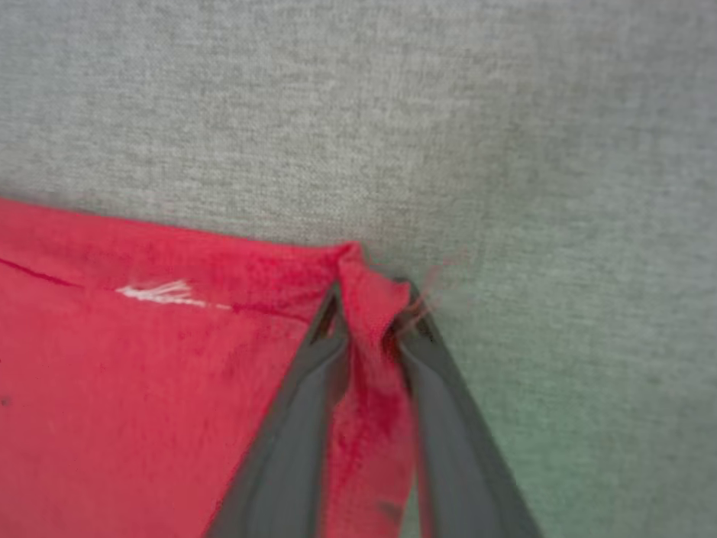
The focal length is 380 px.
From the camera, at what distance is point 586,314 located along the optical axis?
0.299 ft

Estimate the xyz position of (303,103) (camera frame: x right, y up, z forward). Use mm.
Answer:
(-14, 41, 92)

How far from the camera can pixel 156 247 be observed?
0.10 meters

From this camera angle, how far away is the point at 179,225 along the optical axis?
100mm

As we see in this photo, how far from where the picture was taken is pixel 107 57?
0.319ft

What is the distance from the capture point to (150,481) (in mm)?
108

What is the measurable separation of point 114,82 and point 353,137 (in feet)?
0.21

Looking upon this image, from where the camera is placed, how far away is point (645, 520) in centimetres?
9.9

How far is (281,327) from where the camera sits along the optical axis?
0.314 feet

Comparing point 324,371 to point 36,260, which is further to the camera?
point 36,260

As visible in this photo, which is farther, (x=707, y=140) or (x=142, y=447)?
(x=142, y=447)

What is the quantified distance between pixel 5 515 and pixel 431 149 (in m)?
0.17

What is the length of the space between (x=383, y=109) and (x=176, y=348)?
8.1 centimetres

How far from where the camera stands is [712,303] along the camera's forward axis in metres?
0.09

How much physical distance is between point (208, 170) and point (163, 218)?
0.02 m

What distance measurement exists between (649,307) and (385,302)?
66 mm

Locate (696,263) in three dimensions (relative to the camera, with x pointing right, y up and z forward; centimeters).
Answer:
(8.2, 0.1, 8.7)

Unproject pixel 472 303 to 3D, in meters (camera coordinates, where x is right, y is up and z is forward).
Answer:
(0.029, -0.009, 0.094)

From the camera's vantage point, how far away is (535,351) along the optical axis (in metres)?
0.09

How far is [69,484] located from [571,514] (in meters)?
0.15
